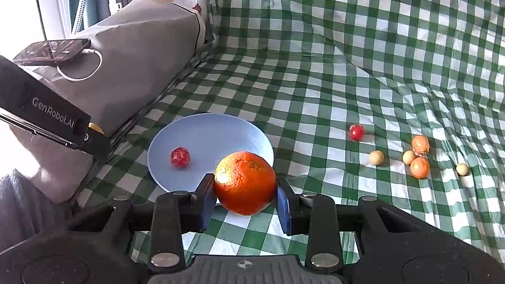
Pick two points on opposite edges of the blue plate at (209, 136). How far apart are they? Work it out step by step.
Actual span ~ 19.6 cm
Edge pixels: (148, 167), (261, 130)
Span in pixels = sqrt((261 - 148)**2 + (167 - 130)**2) = 119 px
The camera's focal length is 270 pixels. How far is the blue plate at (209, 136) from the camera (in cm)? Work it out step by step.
Distance = focal length * actual span / span in pixels = 270 * 19.6 / 119 = 44.5 cm
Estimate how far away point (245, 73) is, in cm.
66.6
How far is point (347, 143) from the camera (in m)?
0.482
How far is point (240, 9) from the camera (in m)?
0.720
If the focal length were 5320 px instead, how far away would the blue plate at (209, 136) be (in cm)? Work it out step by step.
Distance = focal length * actual span / span in pixels = 5320 * 19.6 / 119 = 876.2 cm
